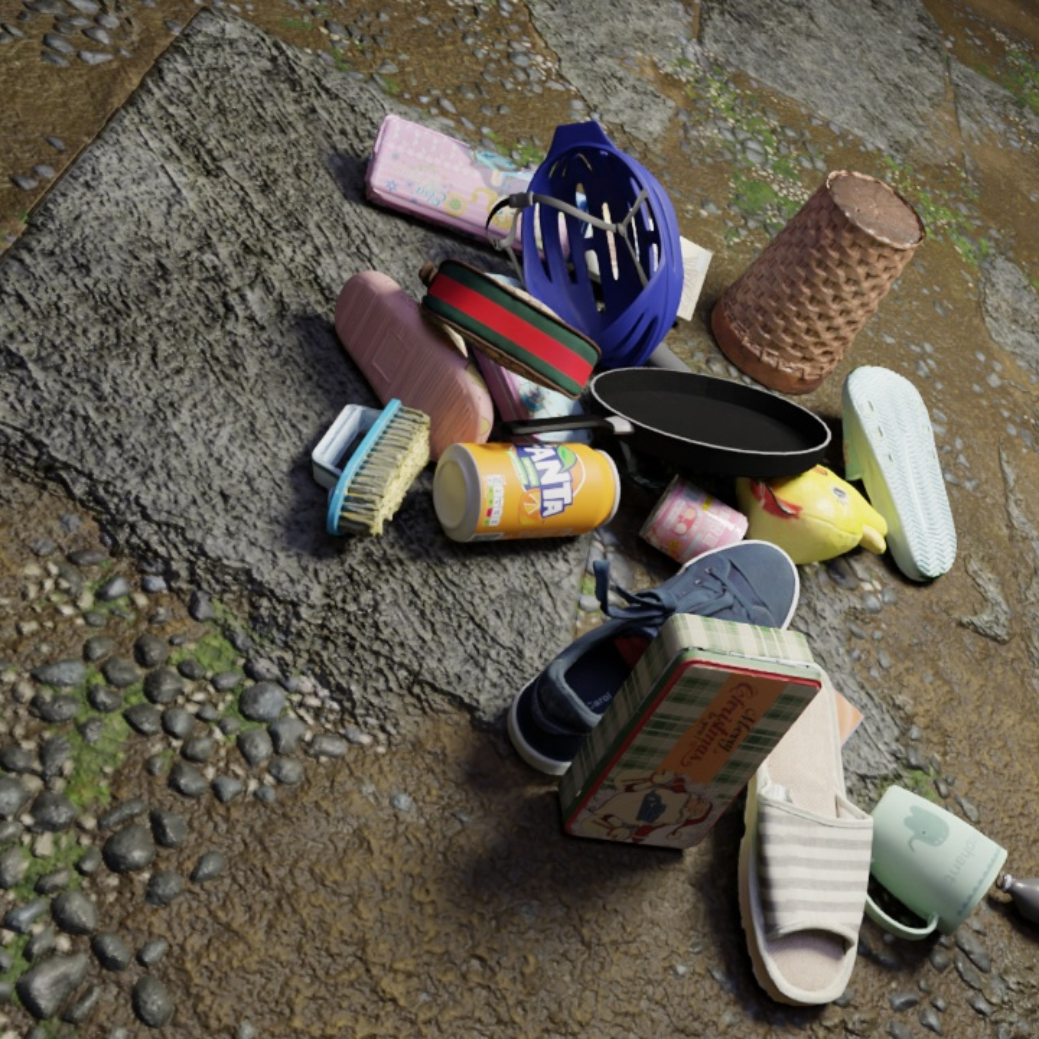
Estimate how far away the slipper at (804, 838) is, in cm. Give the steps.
Opposite edges: (826, 674), (787, 1005)
Real size across the view ≈ 25.4 cm
Size in the image = √((826 - 787)² + (1005 - 674)²) = 333 px
Focal length ≈ 1320 px
Depth = focal length × real size / size in the image = 1320 × 25.4 / 333 = 100.7 cm
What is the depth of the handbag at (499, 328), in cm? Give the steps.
Opposite edges: (420, 273), (591, 375)
Real size across the view ≈ 17.1 cm
Size in the image = √((591 - 420)² + (375 - 273)²) = 199 px
Depth = focal length × real size / size in the image = 1320 × 17.1 / 199 = 113.4 cm
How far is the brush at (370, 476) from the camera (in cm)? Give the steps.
Opposite edges: (365, 406), (365, 534)
Real size across the view ≈ 10.1 cm
Size in the image = 534 - 406 = 128 px
Depth = focal length × real size / size in the image = 1320 × 10.1 / 128 = 104.2 cm
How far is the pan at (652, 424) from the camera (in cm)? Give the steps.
Opposite edges: (504, 424), (830, 441)
Real size across the view ≈ 29.1 cm
Size in the image = √((830 - 504)² + (441 - 424)²) = 326 px
Depth = focal length × real size / size in the image = 1320 × 29.1 / 326 = 117.8 cm
